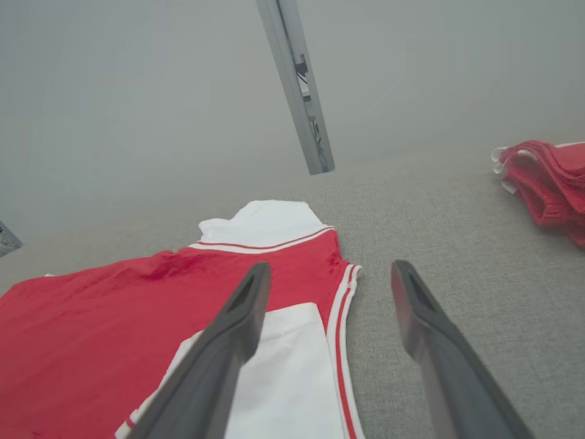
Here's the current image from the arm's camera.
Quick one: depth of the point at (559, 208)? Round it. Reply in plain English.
Roughly 20 centimeters.
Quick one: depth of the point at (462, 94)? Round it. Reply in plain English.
Roughly 63 centimeters.
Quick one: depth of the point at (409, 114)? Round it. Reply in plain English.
Roughly 67 centimeters.
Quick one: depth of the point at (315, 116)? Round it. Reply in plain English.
Roughly 71 centimeters.
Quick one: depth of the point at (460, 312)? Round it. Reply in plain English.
Roughly 18 centimeters.
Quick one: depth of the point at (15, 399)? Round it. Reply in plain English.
Roughly 24 centimeters.
